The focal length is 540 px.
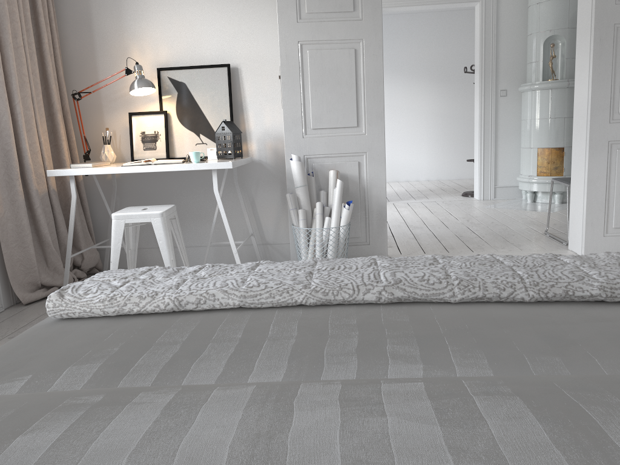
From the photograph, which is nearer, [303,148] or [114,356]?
[114,356]

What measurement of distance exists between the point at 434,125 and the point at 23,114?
7216 mm

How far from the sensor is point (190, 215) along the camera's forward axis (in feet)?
12.5

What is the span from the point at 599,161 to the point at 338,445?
3553 mm

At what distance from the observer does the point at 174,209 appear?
3191 millimetres

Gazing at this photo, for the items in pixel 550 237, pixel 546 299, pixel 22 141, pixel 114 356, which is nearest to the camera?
pixel 114 356

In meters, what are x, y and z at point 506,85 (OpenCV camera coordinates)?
(2.33, -1.72, 6.37)

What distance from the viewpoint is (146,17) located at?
3.57 m

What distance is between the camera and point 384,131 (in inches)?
140

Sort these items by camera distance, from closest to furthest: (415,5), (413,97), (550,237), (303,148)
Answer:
(303,148) → (550,237) → (415,5) → (413,97)

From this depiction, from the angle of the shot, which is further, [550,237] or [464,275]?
[550,237]

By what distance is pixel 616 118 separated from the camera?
3433mm

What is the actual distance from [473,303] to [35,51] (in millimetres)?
3260

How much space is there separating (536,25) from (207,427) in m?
6.37

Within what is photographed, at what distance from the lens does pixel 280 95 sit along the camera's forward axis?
361cm

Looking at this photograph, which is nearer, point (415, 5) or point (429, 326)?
point (429, 326)

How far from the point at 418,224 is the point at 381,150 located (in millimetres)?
1757

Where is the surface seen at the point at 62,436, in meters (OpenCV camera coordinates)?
(-0.27, 0.23, 0.59)

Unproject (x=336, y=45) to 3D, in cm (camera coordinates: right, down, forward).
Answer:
(17, -119, 343)

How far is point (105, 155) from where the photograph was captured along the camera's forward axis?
3.62m

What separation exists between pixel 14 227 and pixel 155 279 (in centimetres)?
227

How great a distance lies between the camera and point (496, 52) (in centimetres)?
631

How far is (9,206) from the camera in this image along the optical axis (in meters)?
3.07
